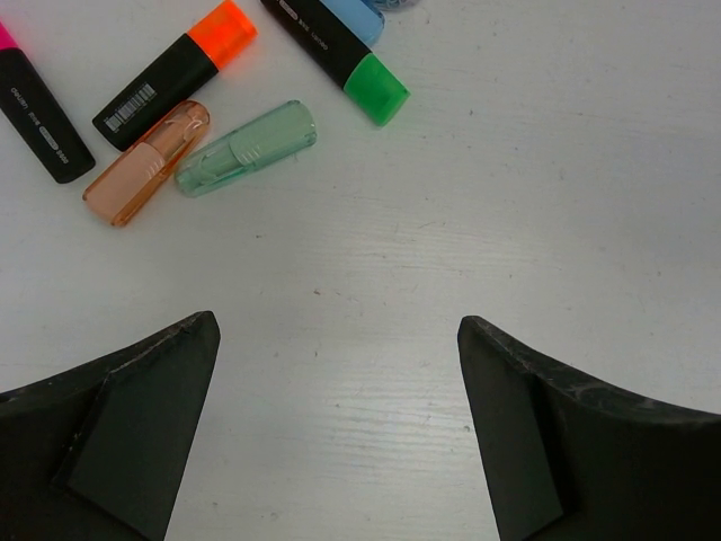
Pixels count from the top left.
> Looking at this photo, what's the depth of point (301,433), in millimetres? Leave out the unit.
257
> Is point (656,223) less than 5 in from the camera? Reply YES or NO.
NO
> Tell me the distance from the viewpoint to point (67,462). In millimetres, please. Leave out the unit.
74
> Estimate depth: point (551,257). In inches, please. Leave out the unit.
10.8
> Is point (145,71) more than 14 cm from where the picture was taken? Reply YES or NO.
YES
